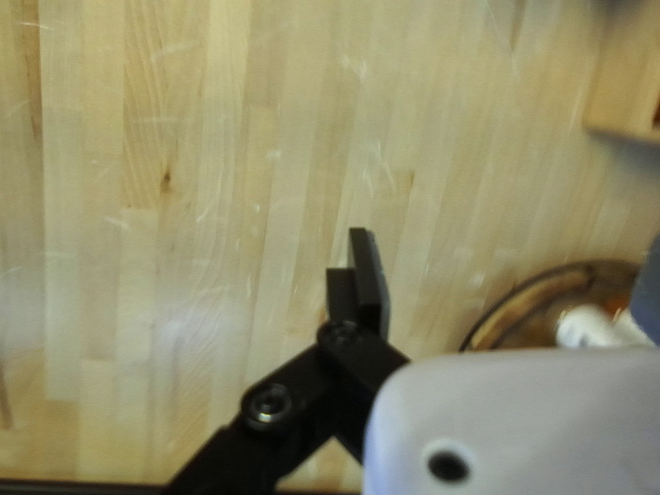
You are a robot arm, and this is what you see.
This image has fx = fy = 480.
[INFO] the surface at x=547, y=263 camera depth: 0.434 metres.
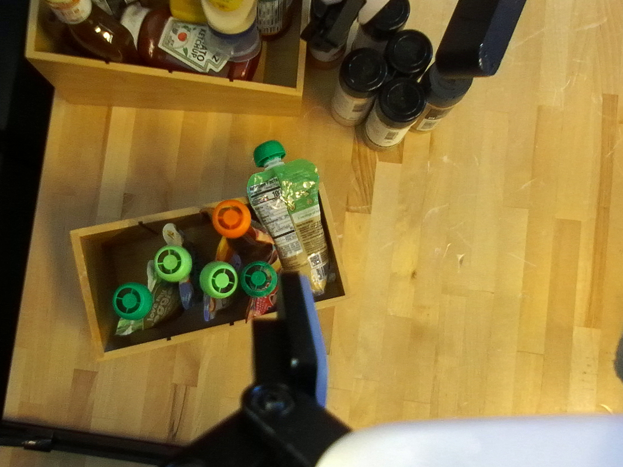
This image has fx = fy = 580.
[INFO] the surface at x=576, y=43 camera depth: 0.702 metres.
